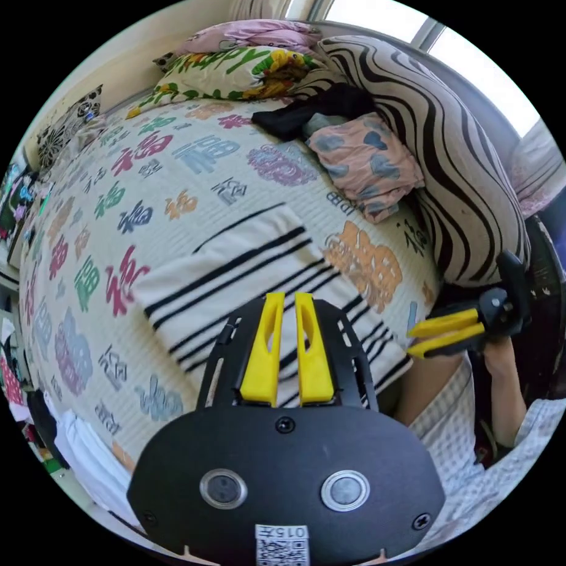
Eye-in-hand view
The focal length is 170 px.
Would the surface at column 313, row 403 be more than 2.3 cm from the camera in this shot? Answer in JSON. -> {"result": true}
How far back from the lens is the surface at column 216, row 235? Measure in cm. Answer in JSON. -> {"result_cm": 28}
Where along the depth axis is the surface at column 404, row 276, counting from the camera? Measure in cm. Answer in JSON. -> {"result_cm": 32}
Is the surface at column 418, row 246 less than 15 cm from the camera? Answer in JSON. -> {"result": false}
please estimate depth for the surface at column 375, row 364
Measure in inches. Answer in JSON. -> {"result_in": 10}
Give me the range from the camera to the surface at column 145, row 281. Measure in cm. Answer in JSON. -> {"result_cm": 21}
